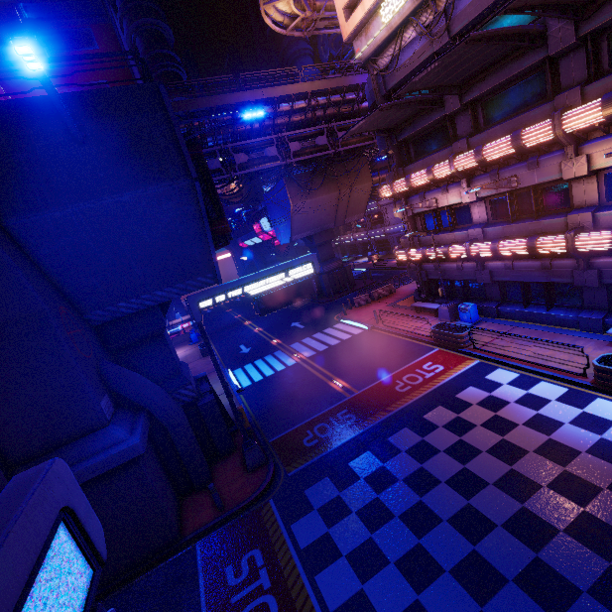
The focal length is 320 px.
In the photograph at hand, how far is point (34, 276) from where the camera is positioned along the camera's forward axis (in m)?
8.71

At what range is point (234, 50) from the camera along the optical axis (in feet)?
214

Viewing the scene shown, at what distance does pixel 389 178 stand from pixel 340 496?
1981cm

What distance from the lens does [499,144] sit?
1435cm

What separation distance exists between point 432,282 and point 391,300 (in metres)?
5.97

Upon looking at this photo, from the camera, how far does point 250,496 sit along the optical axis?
11293 mm

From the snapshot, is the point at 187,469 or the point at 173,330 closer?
the point at 187,469

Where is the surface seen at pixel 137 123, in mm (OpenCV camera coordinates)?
(-4731, -5116, 8925)

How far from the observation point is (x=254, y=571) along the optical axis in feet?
29.0

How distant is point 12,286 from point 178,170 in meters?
5.29

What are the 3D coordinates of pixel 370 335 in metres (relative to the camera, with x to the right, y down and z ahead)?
(4.60, 2.14, 22.64)

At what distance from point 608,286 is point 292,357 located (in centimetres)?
1767

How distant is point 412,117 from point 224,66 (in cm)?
7132

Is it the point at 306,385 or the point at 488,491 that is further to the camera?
the point at 306,385

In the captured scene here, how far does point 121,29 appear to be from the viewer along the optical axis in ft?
171

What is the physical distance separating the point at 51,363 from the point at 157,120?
7.52m

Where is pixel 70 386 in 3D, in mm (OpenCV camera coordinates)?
(-6787, 2325, 9170)

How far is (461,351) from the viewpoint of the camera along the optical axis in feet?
54.1

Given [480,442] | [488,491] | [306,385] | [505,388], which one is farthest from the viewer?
[306,385]

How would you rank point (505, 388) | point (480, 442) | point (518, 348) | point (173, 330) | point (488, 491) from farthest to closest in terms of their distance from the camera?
point (173, 330), point (518, 348), point (505, 388), point (480, 442), point (488, 491)

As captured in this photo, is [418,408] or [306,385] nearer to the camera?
[418,408]

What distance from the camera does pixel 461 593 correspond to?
22.8 ft

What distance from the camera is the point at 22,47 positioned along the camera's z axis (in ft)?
18.0
